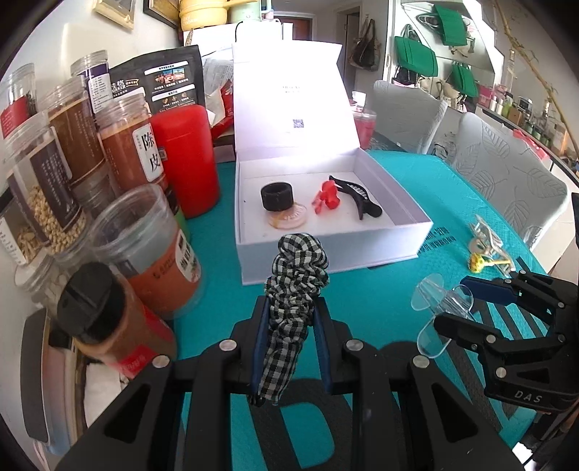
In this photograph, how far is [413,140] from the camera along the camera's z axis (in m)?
0.727

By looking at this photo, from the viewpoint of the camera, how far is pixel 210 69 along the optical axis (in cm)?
44.8

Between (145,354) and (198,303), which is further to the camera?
(198,303)

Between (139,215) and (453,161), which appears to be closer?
(139,215)

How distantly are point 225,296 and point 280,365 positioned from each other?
0.133 metres

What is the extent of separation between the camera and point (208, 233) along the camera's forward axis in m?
0.284

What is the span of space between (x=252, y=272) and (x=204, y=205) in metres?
0.149

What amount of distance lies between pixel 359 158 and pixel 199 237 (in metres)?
0.304

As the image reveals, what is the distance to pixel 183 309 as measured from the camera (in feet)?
0.638

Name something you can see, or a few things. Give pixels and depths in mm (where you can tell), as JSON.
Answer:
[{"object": "pale round disc", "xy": [288, 217], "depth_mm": 282}, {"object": "white cardboard gift box", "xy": [405, 207], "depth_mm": 268}, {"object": "black-and-white gingham scrunchie", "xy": [295, 290], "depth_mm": 114}, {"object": "black fabric band", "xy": [277, 196]}]

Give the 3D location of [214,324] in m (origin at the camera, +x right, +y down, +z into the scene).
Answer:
(-0.071, 0.076, 0.197)

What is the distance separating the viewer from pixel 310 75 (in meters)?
0.354

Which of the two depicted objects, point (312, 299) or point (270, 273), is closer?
point (312, 299)

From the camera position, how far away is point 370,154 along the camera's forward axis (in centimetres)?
46.3

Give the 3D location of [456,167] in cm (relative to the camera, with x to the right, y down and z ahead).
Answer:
(53.2, -24.4, 52.0)

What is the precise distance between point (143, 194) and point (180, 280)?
0.287ft

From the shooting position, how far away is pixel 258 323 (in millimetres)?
93

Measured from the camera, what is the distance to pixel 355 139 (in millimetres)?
365
